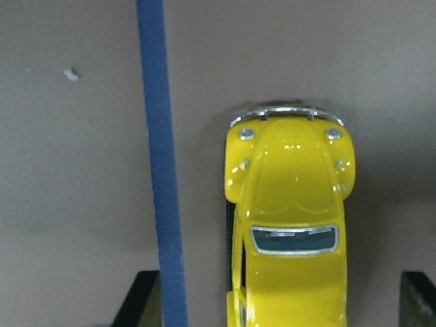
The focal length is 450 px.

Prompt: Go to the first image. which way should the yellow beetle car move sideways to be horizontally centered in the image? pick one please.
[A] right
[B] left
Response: B

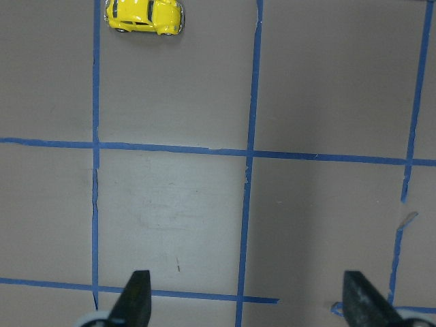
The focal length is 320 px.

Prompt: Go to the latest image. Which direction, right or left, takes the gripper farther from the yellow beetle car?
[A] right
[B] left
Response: A

